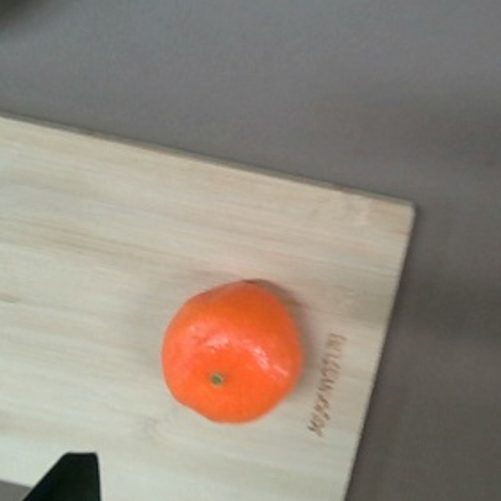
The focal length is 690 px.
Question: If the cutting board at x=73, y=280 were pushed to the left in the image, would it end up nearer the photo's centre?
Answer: no

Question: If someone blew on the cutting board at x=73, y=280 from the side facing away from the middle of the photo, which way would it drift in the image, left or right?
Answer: right

